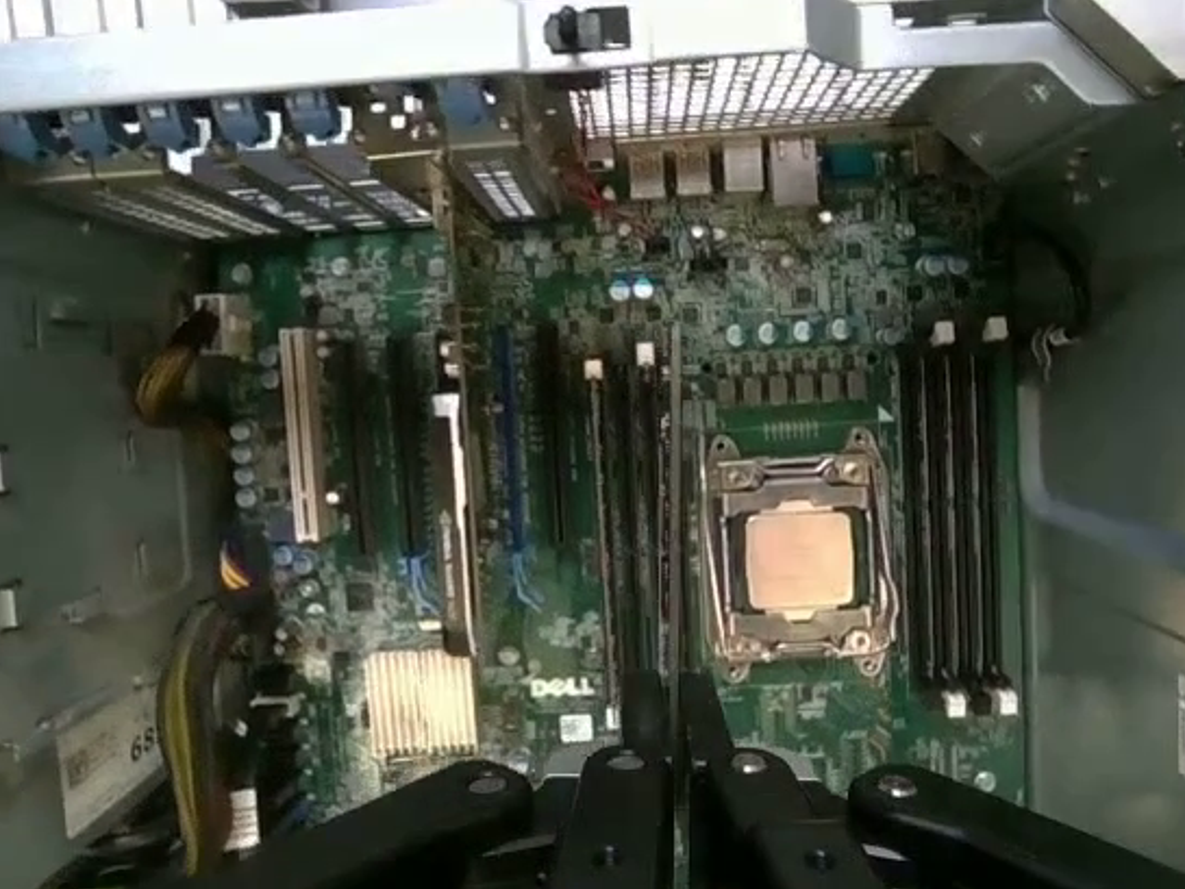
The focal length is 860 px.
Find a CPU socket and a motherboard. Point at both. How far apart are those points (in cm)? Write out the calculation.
CPU socket: pixel (801, 577), depth ~ 34.4 cm
Motherboard: pixel (751, 479), depth ~ 34.5 cm
Offset in the image plane ~ 4.4 cm
Depth offset = 34.5 - 34.4 = 0.1 cm
Distance = sqrt(offset in the image plane**2 + depth offset**2) = sqrt(4.4**2 + 0.1**2) = 4.4 cm
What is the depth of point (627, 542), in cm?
35.0
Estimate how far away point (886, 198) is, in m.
0.341
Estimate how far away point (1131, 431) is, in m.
0.268
